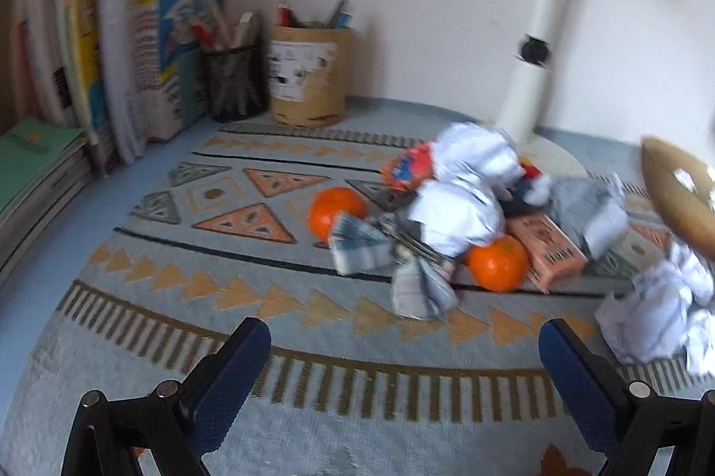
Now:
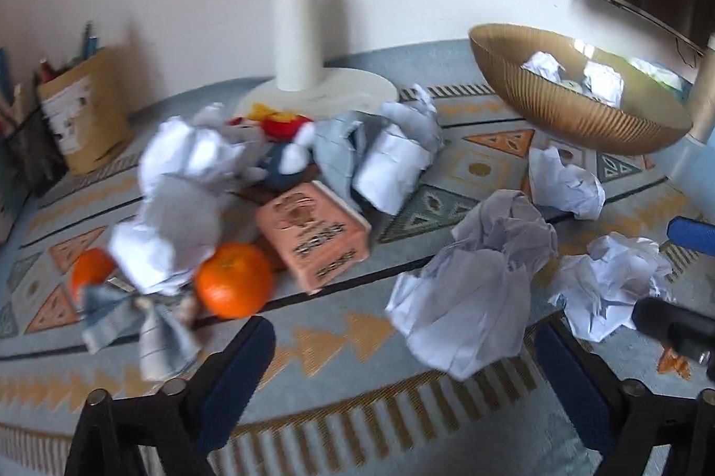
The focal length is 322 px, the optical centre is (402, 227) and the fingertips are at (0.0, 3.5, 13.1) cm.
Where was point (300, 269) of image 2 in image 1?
[549, 272]
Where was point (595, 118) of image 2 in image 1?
out of view
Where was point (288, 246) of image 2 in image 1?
[539, 253]
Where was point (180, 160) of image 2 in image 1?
[480, 159]
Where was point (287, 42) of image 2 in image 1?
[518, 101]
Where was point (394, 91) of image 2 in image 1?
[584, 170]
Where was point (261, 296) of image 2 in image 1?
[516, 282]
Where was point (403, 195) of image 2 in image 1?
[605, 247]
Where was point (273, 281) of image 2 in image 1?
[525, 275]
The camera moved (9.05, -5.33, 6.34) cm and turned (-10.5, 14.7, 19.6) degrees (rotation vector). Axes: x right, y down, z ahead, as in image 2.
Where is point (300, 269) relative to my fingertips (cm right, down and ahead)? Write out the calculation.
Match in image 1: (549, 272)
Lens distortion: too large to triangulate
Depth by eye ≈ 14.7 cm
Right of the camera ≈ -4.9 cm
Down from the camera ≈ 2.0 cm
From the fingertips = (right, down, depth) - fingertips = (-4.9, 2.0, 14.7) - (0.0, 3.5, 13.1) = (-4.9, -1.5, 1.6) cm
Would the fingertips close on that exact spot? no
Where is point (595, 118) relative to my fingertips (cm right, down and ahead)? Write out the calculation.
Match in image 1: out of view, so can't triangulate
Depth by eye ≈ 20.4 cm
Right of the camera ≈ 14.7 cm
Down from the camera ≈ -8.4 cm
From the fingertips = (right, down, depth) - fingertips = (14.7, -8.4, 20.4) - (0.0, 3.5, 13.1) = (14.7, -11.9, 7.3) cm
Would the fingertips close on that exact spot? no
